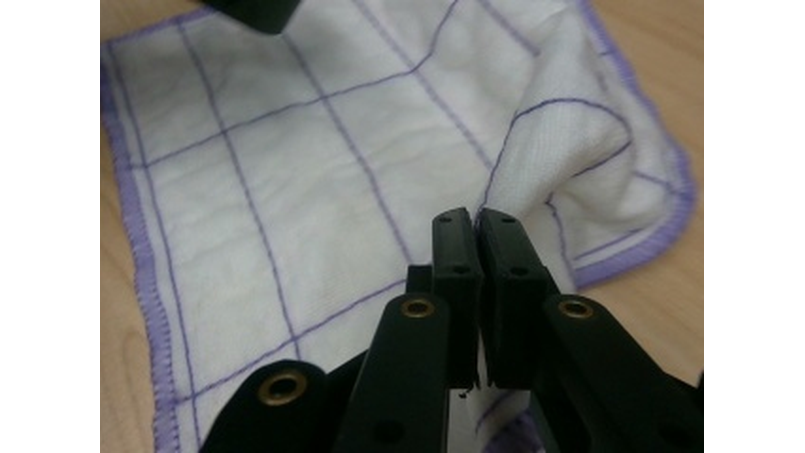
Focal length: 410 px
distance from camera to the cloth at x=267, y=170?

The cloth at x=267, y=170 sits about 172 millimeters away.

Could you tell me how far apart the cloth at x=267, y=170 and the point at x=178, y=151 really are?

Somewhere around 42 millimeters.

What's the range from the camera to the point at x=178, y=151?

Approximately 181 millimeters.

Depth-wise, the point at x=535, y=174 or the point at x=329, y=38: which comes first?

It's the point at x=535, y=174.

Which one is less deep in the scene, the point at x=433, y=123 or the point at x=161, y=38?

The closer one is the point at x=433, y=123.

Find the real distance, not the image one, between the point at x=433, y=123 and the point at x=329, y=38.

About 82 millimeters apart.

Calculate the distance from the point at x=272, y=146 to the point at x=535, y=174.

Just about 115 millimeters.

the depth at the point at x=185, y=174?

The point at x=185, y=174 sits about 174 millimeters away.

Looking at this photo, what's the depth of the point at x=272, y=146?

The camera is 179 millimeters from the point at x=272, y=146.

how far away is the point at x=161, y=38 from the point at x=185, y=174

I get 100 millimeters.

